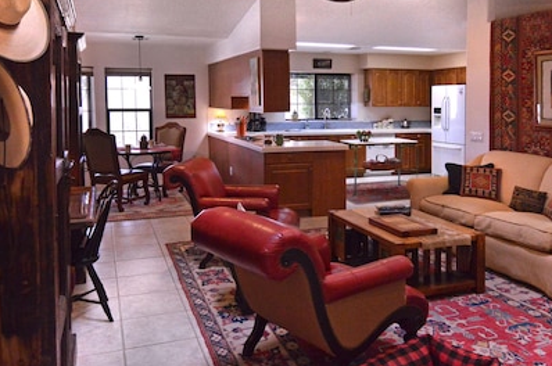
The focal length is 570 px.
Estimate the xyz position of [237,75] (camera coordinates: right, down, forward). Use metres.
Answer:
(-0.54, -1.55, 8.30)

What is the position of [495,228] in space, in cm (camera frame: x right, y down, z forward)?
(172, 35, 435)

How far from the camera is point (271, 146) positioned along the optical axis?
6739 millimetres

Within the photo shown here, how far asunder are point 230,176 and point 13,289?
6591 mm

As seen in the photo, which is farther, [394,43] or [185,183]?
[394,43]

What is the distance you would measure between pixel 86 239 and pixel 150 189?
5695 millimetres

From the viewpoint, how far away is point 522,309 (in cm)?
366

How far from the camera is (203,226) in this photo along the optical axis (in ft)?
8.62

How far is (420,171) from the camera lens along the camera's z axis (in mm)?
11219

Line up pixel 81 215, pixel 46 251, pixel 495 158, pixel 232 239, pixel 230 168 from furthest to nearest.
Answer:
pixel 230 168 → pixel 495 158 → pixel 81 215 → pixel 232 239 → pixel 46 251

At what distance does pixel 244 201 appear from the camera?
15.8 feet

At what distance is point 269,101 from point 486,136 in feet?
8.70

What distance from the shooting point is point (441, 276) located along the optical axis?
416 centimetres

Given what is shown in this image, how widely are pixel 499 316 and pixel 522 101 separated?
2780 millimetres

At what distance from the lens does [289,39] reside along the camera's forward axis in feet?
23.1

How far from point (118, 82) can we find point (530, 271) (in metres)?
8.02

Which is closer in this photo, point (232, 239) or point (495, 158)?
point (232, 239)

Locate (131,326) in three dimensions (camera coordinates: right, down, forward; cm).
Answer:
(-91, 91, 362)

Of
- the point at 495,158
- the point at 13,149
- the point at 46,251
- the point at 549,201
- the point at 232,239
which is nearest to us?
the point at 13,149

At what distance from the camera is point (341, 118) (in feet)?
37.7

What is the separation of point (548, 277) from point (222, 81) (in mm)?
6571

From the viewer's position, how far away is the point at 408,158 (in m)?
11.1
